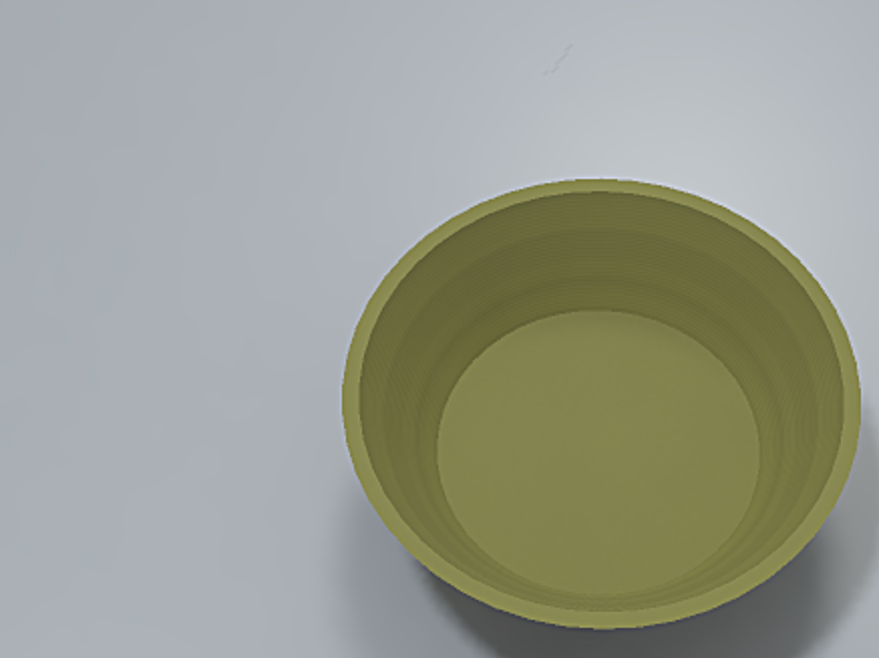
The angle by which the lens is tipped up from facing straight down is 32°.
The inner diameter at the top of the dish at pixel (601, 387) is 7 cm.
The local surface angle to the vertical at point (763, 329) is 30°.
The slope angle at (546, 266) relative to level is 60°.
